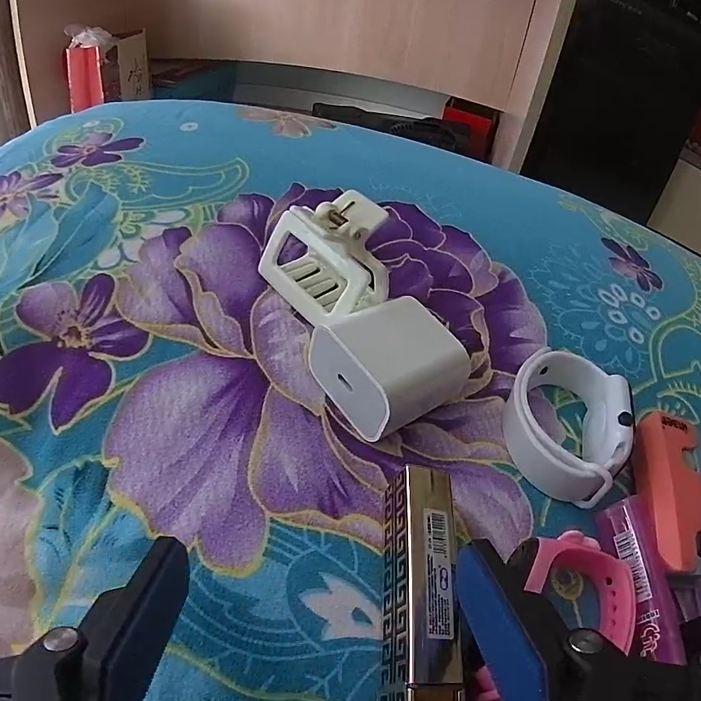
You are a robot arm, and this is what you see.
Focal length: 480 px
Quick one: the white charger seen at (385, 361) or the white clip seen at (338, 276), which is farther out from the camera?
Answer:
the white clip
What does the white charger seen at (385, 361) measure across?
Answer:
around 4.9 centimetres
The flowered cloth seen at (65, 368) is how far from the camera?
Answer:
around 16.5 centimetres
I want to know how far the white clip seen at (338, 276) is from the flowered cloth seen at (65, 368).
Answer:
around 11.2 centimetres
